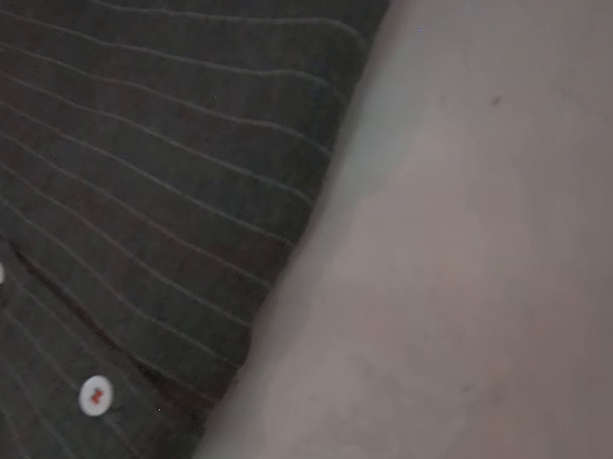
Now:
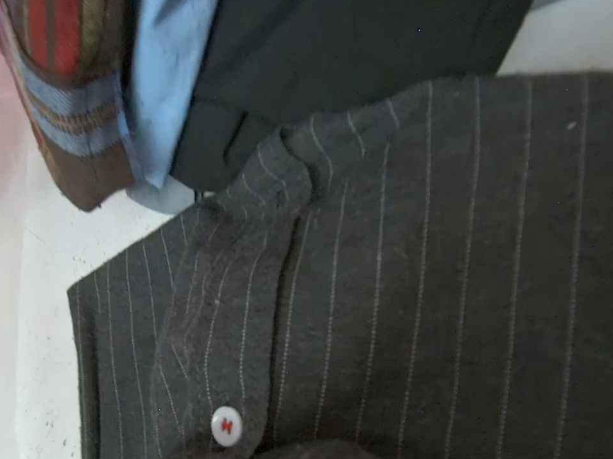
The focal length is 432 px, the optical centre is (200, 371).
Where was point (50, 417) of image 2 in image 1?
out of view
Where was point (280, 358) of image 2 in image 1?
moved
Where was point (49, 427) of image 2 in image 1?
out of view
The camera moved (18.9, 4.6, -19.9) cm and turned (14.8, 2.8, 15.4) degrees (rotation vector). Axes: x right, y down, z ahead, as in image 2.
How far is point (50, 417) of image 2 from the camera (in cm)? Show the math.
In image 1: out of view, so can't triangulate
Estimated depth ≈ 26.2 cm
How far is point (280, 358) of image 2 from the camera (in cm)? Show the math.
In image 1: it moved, so can't triangulate
Estimated depth ≈ 14.0 cm
